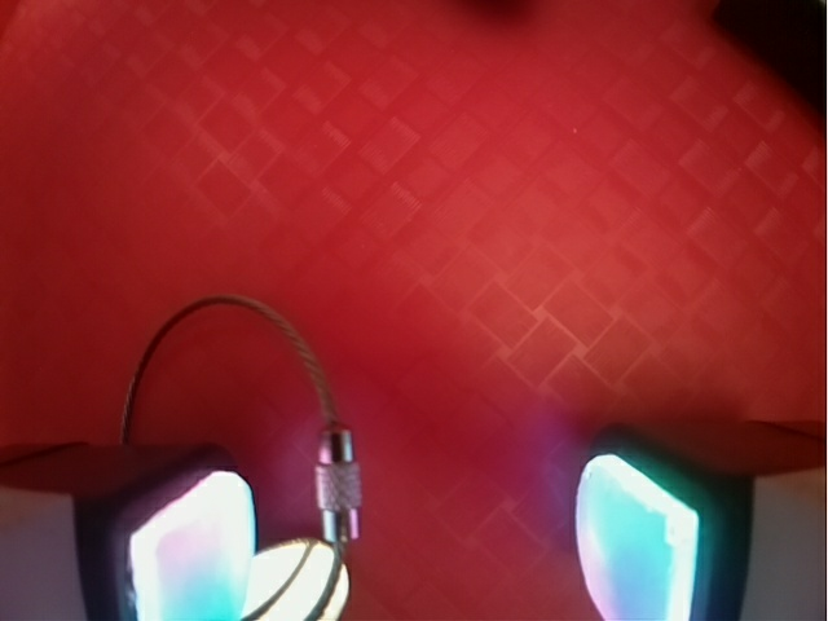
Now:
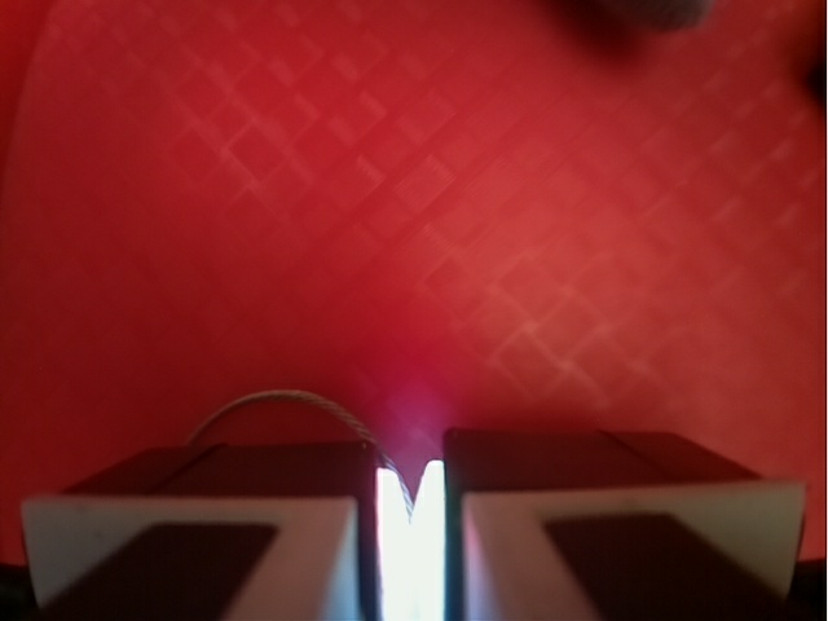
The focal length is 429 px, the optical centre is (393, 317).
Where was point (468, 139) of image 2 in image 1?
[361, 106]
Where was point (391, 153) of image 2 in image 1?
[288, 125]
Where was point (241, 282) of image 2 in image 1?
[156, 256]
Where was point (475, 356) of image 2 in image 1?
[374, 313]
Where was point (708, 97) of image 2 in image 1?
[601, 45]
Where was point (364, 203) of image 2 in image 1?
[265, 175]
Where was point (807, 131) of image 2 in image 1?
[716, 68]
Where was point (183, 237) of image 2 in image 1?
[105, 218]
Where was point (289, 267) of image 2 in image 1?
[198, 239]
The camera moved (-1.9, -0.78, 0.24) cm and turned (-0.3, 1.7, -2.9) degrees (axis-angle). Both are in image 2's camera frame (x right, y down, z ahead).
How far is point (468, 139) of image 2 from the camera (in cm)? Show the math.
Match in image 1: (361, 106)
Lens distortion: small
Without the rotation = (361, 106) rotated by (0.3, -1.7, 2.9) degrees = (359, 101)
Disparity in x = 359 − 468 = -109 px
Pixels from centre = 359 − 393 = -34 px
Depth = (focal length × move right − pixels from centre × move ahead) ÷ disparity = (429 × (-1.9) − (-34) × 0.24) ÷ (-109) = (-815.1 − (-8.16)) ÷ (-109) = -806.94 ÷ (-109) = 7.4 cm
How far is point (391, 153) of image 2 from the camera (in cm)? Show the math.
Match in image 1: (288, 125)
Lens distortion: small
Without the rotation = (288, 125) rotated by (0.3, -1.7, 2.9) degrees = (284, 115)
Disparity in x = 284 − 391 = -107 px
Pixels from centre = 284 − 393 = -109 px
Depth = (focal length × move right − pixels from centre × move ahead) ÷ disparity = (429 × (-1.9) − (-109) × 0.24) ÷ (-107) = (-815.1 − (-26.16)) ÷ (-107) = -788.94 ÷ (-107) = 7.4 cm
